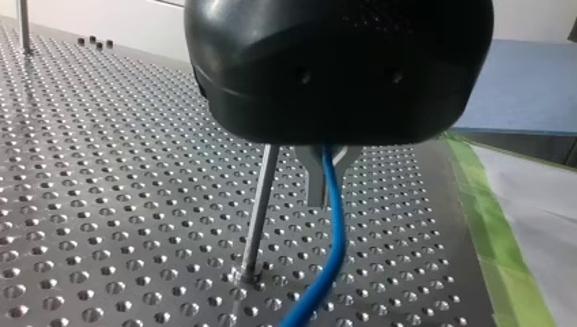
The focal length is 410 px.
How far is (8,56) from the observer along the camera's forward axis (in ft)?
1.660

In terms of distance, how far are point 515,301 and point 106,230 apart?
268 mm

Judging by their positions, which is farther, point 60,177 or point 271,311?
point 60,177

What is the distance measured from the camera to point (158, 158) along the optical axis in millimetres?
354

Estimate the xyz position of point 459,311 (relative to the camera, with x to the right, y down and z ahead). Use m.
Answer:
(0.102, 0.083, 0.256)

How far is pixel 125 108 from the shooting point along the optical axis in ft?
1.432

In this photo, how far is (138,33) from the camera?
111.8 centimetres

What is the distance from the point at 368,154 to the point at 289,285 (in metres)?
0.255

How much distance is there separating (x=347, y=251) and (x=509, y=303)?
11.1 centimetres

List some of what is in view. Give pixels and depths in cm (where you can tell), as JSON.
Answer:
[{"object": "thin post", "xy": [257, 217], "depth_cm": 22.7}, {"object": "blue cable", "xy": [338, 225]}]

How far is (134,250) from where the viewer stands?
0.242 metres

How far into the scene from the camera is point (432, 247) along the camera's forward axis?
317mm

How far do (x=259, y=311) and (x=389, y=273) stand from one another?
0.099 meters

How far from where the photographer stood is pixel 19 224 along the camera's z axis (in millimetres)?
241

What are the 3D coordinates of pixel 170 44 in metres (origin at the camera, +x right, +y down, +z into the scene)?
(-0.330, -0.356, 1.119)

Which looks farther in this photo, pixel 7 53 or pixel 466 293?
pixel 7 53

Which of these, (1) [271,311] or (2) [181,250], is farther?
(2) [181,250]

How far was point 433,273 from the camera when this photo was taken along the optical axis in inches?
11.26
